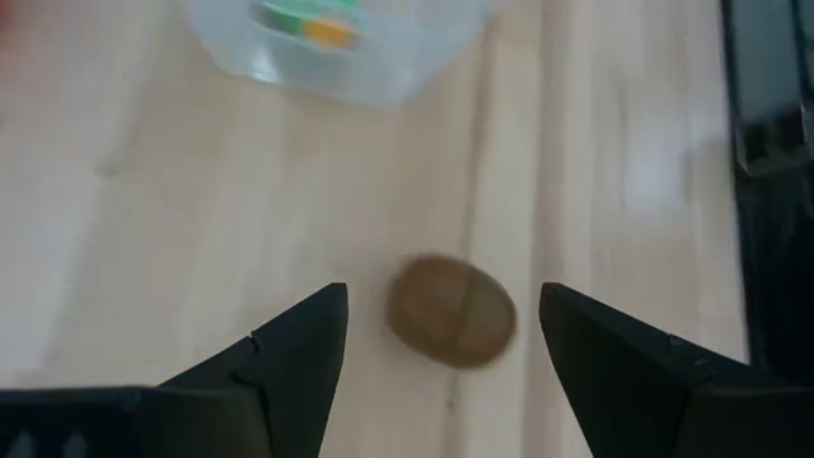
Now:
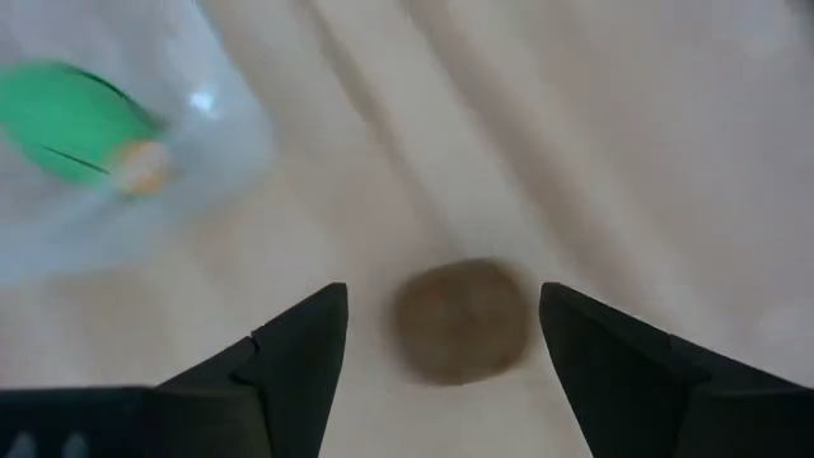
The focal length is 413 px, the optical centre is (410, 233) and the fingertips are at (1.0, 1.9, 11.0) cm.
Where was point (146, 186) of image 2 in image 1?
[319, 32]
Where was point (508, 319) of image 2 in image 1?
[494, 321]
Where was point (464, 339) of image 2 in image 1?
[456, 328]
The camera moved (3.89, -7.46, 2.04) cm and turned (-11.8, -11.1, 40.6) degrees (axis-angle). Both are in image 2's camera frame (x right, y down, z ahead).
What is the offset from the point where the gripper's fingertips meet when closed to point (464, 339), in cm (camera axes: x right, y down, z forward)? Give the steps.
In image 1: (456, 328)
Lens distortion: small
Corrected for the turn = (456, 328) rotated by (11.8, 11.1, -40.6) degrees = (556, 168)
Disparity in y = 168 − 339 = -171 px
Pixels from centre = 168 − 233 = -65 px
Depth = (focal length × move down − pixels from centre × move ahead) ÷ disparity = (413 × (-7.46) − (-65) × 2.04) ÷ (-171) = (-3080.98 − (-132.6)) ÷ (-171) = -2948.38 ÷ (-171) = 17.2 cm
Right of the camera = (x − centre x) × depth ÷ focal length = (464 − 410) × 17.2 ÷ 413 = 2.2 cm
Down from the camera = (y − centre y) × depth ÷ focal length = (339 − 233) × 17.2 ÷ 413 = 4.4 cm
From the fingertips = (right, down, depth) − fingertips = (2.2, 4.4, 17.2) − (1.0, 1.9, 11.0) = (1.2, 2.5, 6.2) cm
Between the fingers? no
